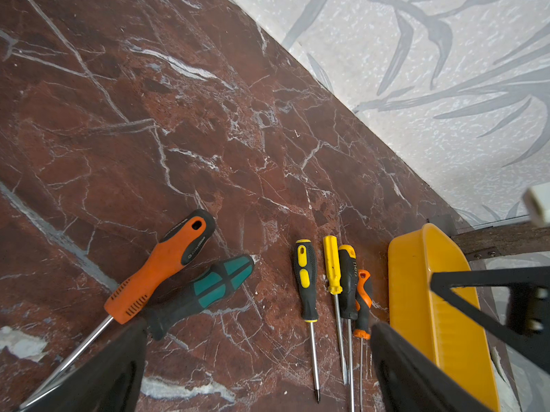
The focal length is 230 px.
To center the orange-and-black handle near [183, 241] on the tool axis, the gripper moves 5.8 cm to the left and 2.0 cm down.
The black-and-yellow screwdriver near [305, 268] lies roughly 17.3 cm from the fingertips.
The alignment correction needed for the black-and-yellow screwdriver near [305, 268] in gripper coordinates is 5.4 cm to the right and 8.8 cm down.
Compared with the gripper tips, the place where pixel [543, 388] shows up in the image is lower.
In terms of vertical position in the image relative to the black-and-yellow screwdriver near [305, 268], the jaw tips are further down.
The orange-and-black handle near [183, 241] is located 11.0 cm from the end effector's fingertips.
